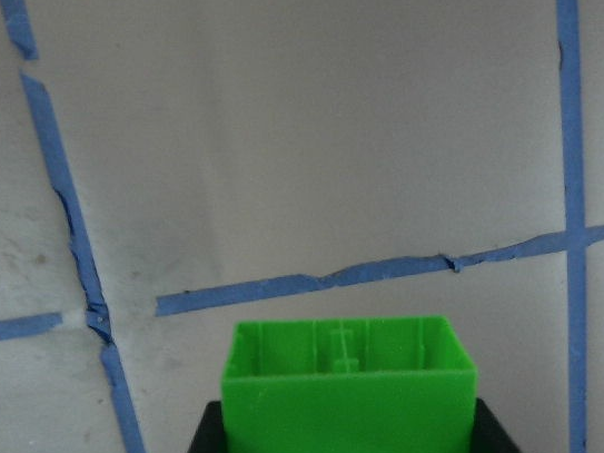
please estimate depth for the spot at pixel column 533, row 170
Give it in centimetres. 24.7 cm
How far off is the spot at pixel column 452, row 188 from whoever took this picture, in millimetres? 247 mm
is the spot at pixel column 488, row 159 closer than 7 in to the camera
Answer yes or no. no
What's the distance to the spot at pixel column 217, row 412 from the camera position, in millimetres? 144 mm
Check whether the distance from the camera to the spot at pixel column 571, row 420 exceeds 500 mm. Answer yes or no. no
